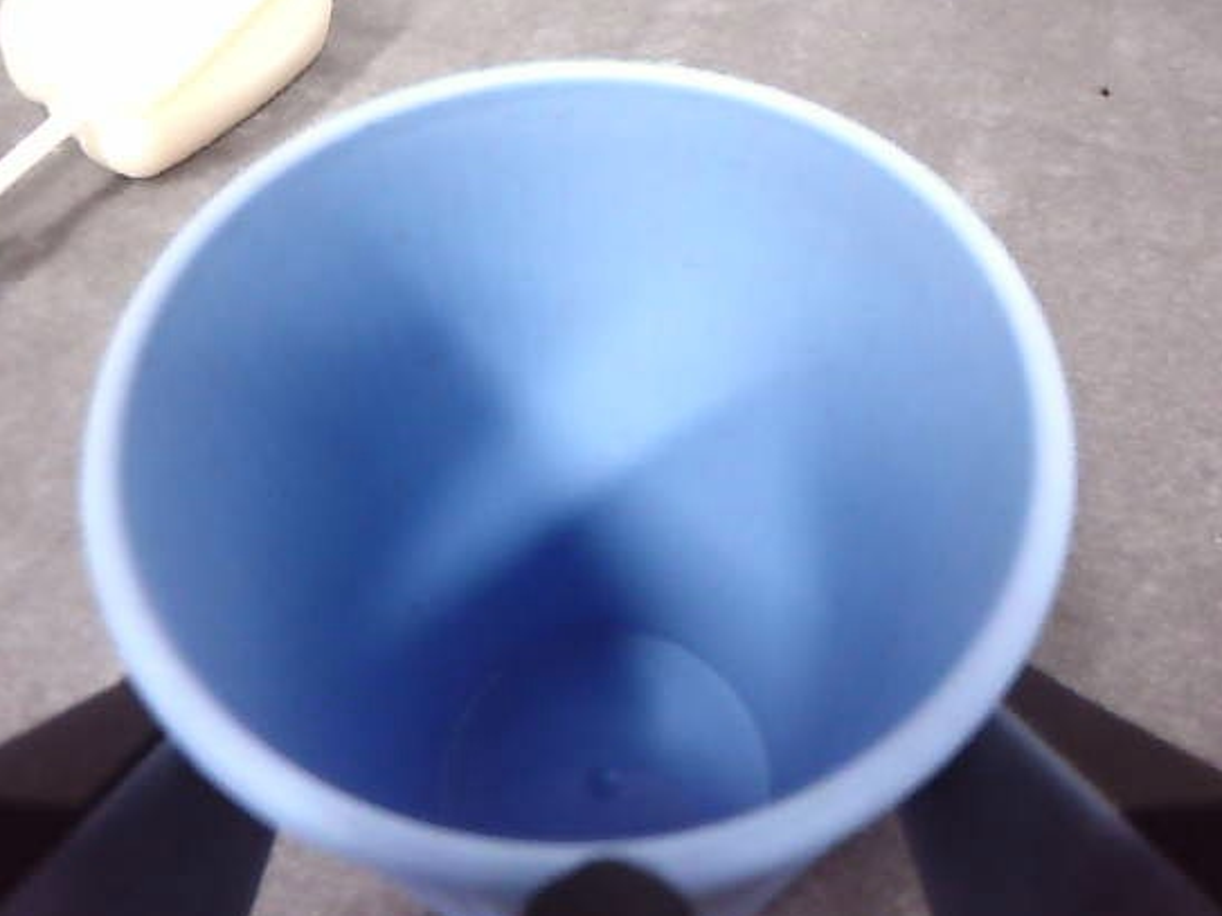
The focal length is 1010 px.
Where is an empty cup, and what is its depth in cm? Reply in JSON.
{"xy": [574, 500], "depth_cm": 15.0}
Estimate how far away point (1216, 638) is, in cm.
17.6
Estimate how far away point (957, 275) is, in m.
0.094
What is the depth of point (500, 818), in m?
0.157
